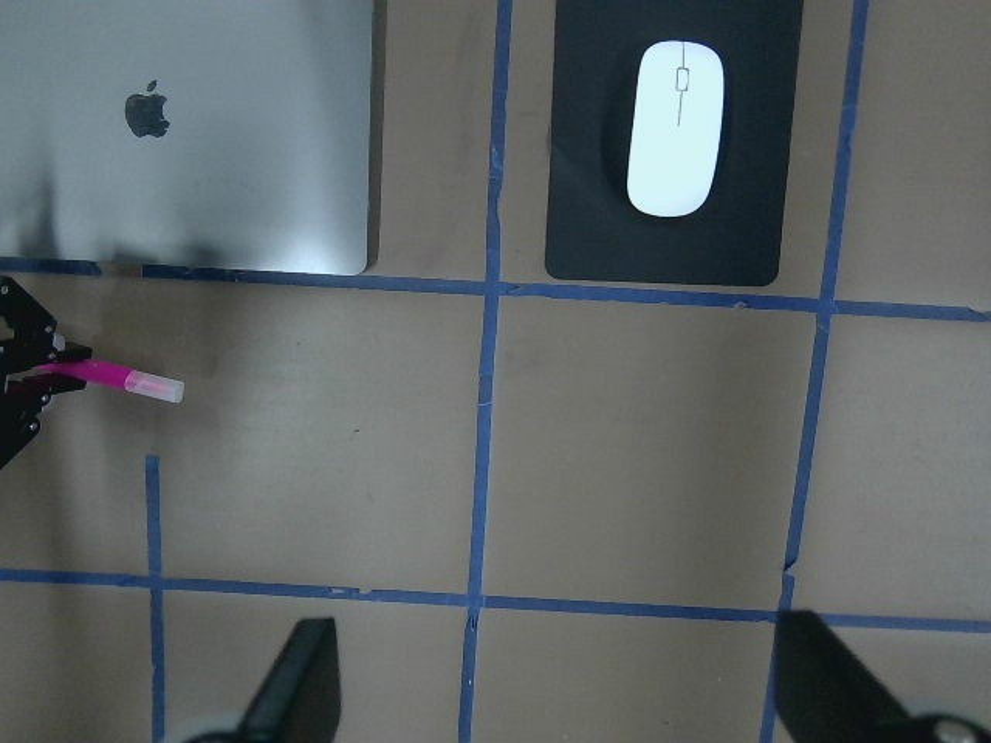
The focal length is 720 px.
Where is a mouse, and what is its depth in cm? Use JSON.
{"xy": [675, 132], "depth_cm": 47.4}
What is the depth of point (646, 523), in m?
0.544
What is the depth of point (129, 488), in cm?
54.5
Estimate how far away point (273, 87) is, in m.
0.487
